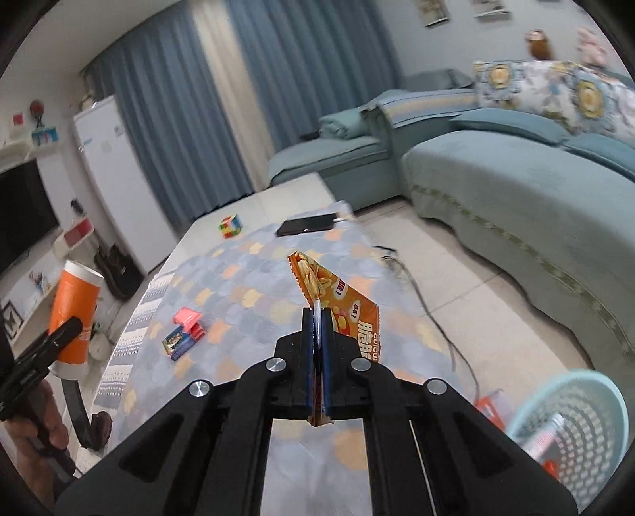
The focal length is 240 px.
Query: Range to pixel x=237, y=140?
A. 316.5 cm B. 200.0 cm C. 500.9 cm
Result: B
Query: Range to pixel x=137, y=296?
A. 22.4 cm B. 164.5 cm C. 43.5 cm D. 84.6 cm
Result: B
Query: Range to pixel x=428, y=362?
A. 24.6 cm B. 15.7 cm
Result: A
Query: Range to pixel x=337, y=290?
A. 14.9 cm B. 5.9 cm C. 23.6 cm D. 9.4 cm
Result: A
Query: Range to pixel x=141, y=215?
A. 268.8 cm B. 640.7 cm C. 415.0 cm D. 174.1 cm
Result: D
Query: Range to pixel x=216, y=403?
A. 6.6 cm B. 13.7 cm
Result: A
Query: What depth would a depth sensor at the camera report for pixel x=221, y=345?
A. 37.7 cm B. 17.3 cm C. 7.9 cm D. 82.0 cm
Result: A
